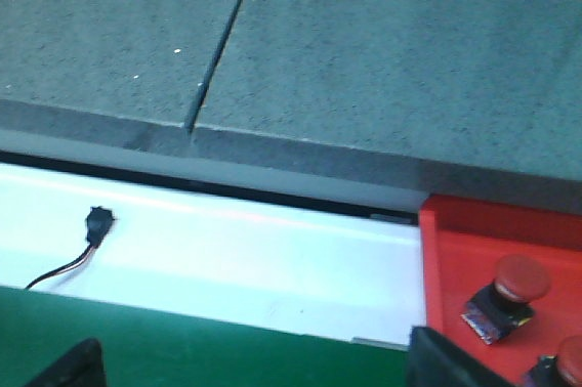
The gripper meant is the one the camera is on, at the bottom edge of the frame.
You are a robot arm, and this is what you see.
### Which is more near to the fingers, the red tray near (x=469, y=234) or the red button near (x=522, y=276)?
I'd say the red button.

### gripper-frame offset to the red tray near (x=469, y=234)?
Using the gripper's own axes, the move from the fingertips to the red tray near (x=469, y=234) is 201 mm to the right, 98 mm down and 353 mm forward.

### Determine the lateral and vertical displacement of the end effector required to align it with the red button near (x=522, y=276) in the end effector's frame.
Go 191 mm to the right and 87 mm down.

